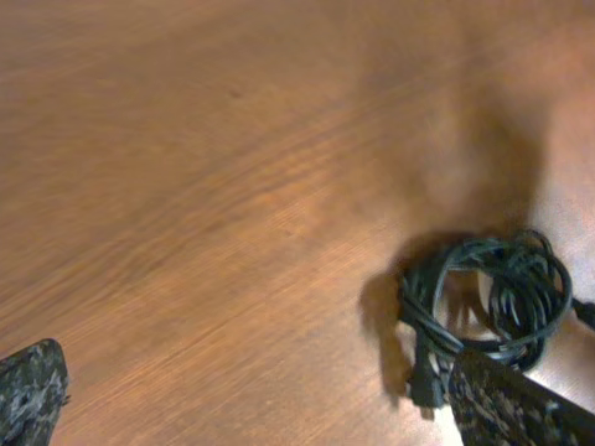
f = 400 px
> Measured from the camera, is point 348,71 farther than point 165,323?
yes
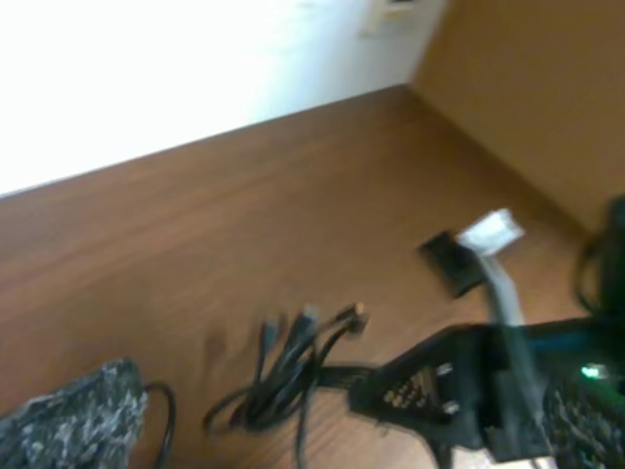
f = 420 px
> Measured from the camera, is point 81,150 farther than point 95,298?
yes
